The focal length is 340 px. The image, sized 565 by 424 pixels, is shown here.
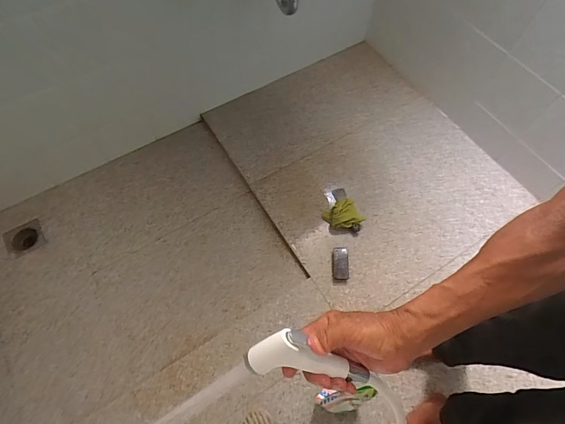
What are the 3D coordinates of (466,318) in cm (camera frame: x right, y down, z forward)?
(19.2, 11.1, 35.3)

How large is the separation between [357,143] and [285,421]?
967 millimetres

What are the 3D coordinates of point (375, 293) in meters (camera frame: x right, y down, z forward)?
(0.293, 0.256, 1.066)

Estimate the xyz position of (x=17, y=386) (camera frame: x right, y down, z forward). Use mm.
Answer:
(-757, 496, 964)

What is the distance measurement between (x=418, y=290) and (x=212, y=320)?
651mm

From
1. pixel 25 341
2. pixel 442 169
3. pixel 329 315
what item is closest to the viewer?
pixel 329 315

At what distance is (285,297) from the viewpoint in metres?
1.07

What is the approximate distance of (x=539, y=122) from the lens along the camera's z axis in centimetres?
106.2

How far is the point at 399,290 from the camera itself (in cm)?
106.8

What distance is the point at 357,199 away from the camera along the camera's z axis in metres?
1.21

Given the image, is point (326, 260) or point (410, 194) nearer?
point (326, 260)

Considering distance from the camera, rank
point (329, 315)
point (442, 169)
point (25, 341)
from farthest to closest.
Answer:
point (442, 169) → point (25, 341) → point (329, 315)

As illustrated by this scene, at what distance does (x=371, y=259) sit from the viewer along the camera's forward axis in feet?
3.64

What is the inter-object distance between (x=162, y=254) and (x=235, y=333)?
14.50 inches

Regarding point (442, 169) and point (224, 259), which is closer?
point (224, 259)

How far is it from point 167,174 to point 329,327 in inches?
41.84

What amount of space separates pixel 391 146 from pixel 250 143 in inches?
21.49

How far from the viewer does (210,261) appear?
3.711 feet

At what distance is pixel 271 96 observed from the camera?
1.40 m

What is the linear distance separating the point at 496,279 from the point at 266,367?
0.26 meters

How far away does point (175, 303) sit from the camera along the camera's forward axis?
1.07 metres

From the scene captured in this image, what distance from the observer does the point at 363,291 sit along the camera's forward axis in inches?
42.06

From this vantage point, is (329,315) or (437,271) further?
(437,271)
